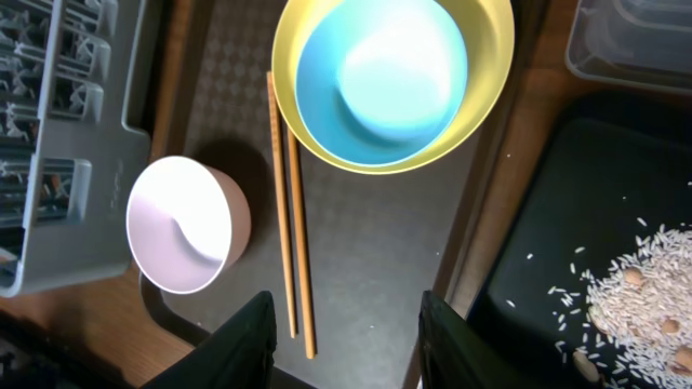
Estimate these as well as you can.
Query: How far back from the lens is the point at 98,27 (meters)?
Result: 0.306 m
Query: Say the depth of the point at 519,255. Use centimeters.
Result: 25.1 cm
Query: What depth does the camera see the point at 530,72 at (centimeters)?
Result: 24.6 cm
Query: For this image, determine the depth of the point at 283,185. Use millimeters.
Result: 315 mm
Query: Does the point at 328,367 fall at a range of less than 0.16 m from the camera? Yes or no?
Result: No
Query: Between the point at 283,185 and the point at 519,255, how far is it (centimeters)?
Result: 19.8 cm
